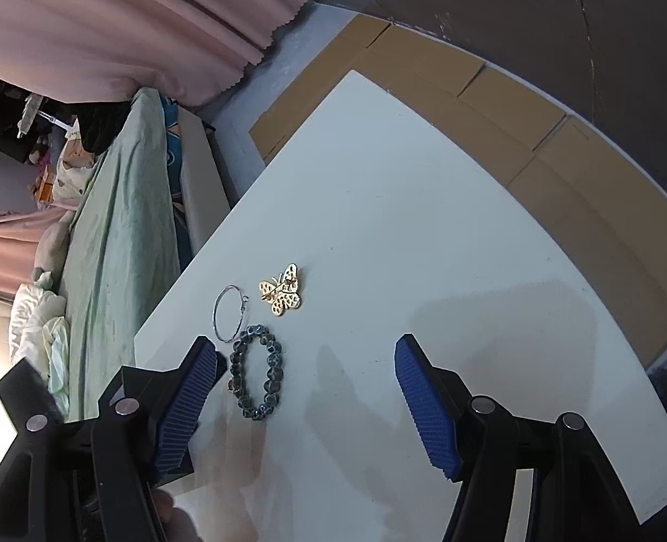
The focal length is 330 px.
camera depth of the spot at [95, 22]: 83.3cm
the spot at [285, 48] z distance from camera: 128.6cm
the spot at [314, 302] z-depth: 22.2cm
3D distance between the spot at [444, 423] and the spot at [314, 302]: 15.2cm
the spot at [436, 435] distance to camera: 8.1cm
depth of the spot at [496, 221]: 15.4cm
